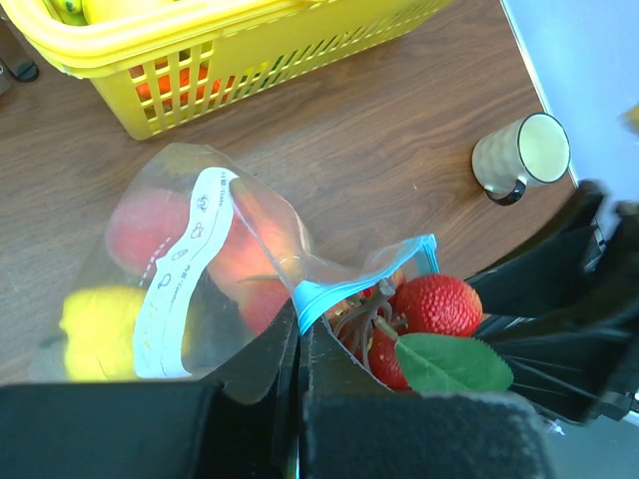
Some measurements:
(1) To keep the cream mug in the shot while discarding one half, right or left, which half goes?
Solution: Left.
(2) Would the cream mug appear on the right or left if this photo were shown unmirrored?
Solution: Right.
